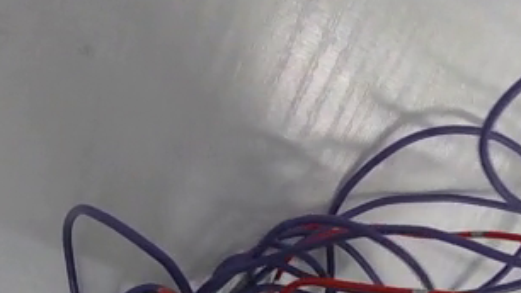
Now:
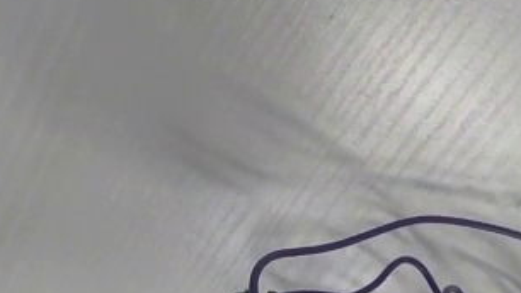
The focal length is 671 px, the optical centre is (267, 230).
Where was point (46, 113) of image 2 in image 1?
out of view
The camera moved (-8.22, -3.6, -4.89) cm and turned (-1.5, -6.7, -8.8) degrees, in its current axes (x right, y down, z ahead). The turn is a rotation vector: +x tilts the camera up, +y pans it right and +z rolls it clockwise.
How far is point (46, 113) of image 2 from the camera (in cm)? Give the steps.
Match in image 1: out of view, so can't triangulate
Depth by eye ≈ 16.6 cm
